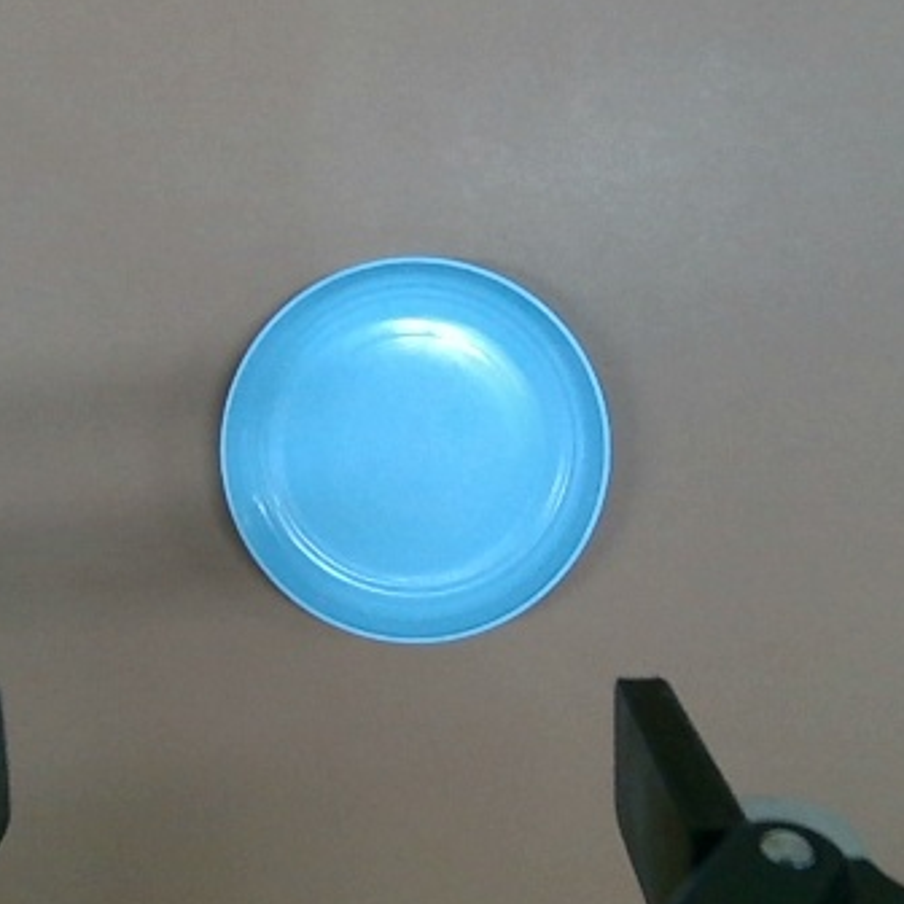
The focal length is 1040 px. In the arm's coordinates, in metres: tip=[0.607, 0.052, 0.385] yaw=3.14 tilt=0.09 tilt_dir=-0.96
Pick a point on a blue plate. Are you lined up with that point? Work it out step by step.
Blue plate: at (415, 426)
Going straight down, the gripper lands at: (394, 401)
Error right in the image ≈ 0.010 m
Error up in the image ≈ -0.013 m
Image right, in the arm's axes = (cos(yaw), sin(yaw)) = (cos(3.14), sin(3.14)) = (-1.000, 0.002)
Image up, in the arm's axes = (-sin(yaw), cos(yaw)) = (-0.002, -1.000)
Move = error right × image right + error up × image up = 0.010 × (-1.000, 0.002) + (-0.013) × (-0.002, -1.000) = (-0.010, 0.013) m
Goal = tip + move = (0.607, 0.052) + (-0.010, 0.013) = (0.597, 0.065) m
Length of the move = √((-0.010)² + 0.013²) = 0.016 m
Lined up (within 0.02 m)? 0.016 < 0.02, so yes
